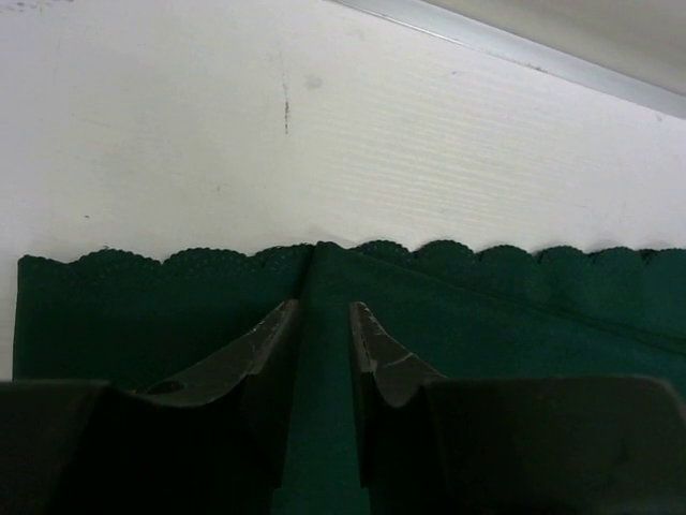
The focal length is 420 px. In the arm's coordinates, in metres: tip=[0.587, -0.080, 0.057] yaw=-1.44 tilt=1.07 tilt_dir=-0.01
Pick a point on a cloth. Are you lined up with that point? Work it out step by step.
Cloth: pixel (515, 311)
Spot straight below the gripper: (321, 311)
Error right in the image: about 0.089 m
Error up in the image: about 0.000 m
Image right, in the arm's axes = (cos(yaw), sin(yaw)) = (cos(-1.44), sin(-1.44)) = (0.130, -0.991)
Image up, in the arm's axes = (-sin(yaw), cos(yaw)) = (0.991, 0.130)
Move = error right * image right + error up * image up = 0.089 * (0.130, -0.991) + 0.000 * (0.991, 0.130) = (0.012, -0.088) m
New position = tip + move = (0.587, -0.080) + (0.012, -0.088) = (0.599, -0.168) m
Distance to move = sqrt(0.012^2 + (-0.088)^2) = 0.089 m
Lined up (within 0.02 m)? 0.089 >= 0.02, so no
